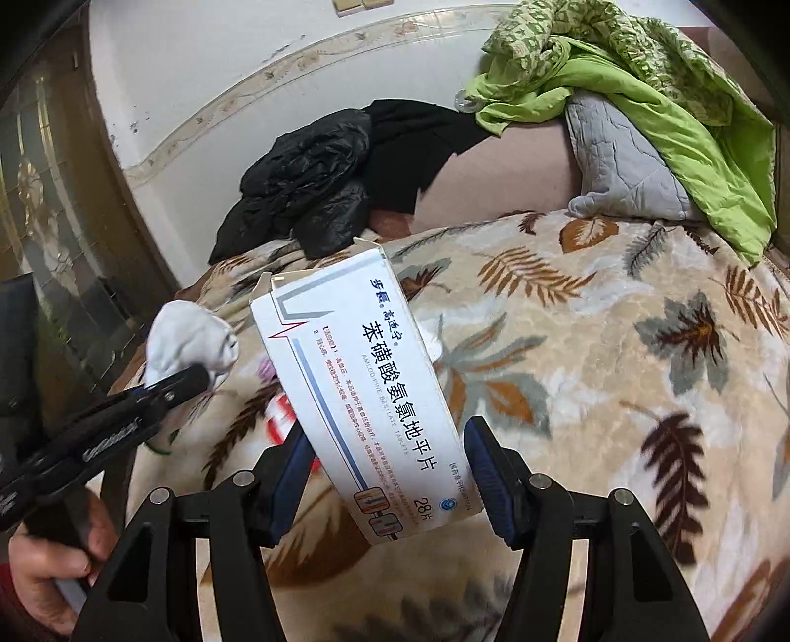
Give the 3D coordinates of the sock relative to the camera origin, in centimeters, with the axis convention x right, y down, z forward.
-13.0, -0.1, 16.5

